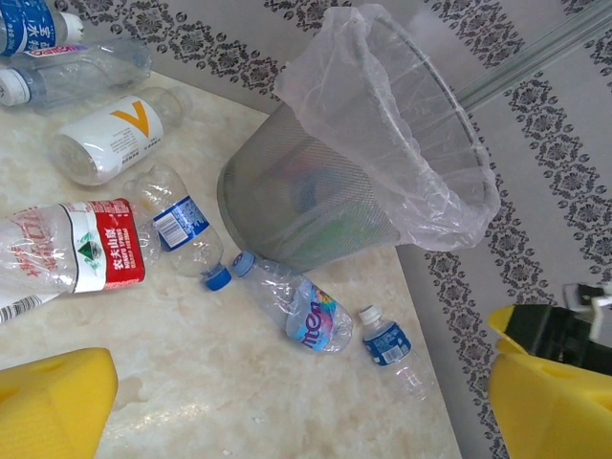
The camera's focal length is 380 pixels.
- pixel [183, 247] depth from viewpoint: 41.7 cm
- depth at pixel [383, 195]: 36.0 cm
- nearer of pixel [229, 15] and pixel [62, 383]: pixel [62, 383]
- range pixel [383, 195] to pixel [139, 73]: 35.8 cm
- depth difference (pixel [478, 108] farther than pixel [139, 73]): 27.4 cm
- pixel [478, 108] to pixel [183, 247] straight line: 65.6 cm
- sensor-to-pixel [341, 439] distance: 51.4 cm
